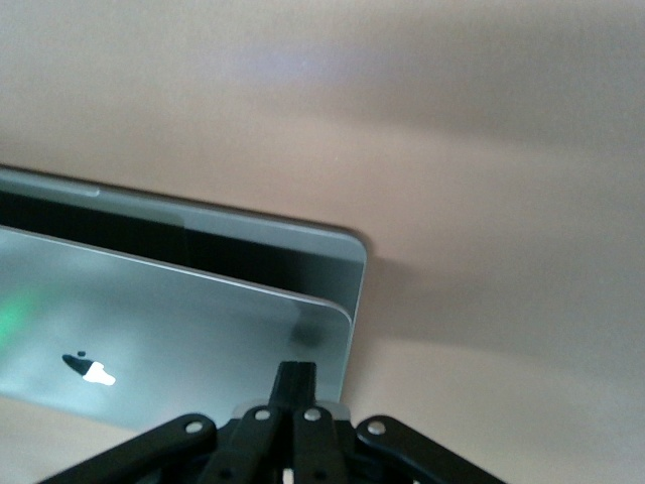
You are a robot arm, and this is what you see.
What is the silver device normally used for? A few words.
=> Computing, such as browsing or typing
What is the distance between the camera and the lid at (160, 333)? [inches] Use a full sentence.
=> The lid at (160, 333) lies at roughly 7.5 in from the camera.
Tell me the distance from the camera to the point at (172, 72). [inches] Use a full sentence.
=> The distance between the lens and the point at (172, 72) is 6.0 in.
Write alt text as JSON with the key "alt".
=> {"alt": "A partly open silver laptop with an Apple logo on a pale surface, with a black gripper in the foreground."}
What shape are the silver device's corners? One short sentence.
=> The visible corners are rounded.
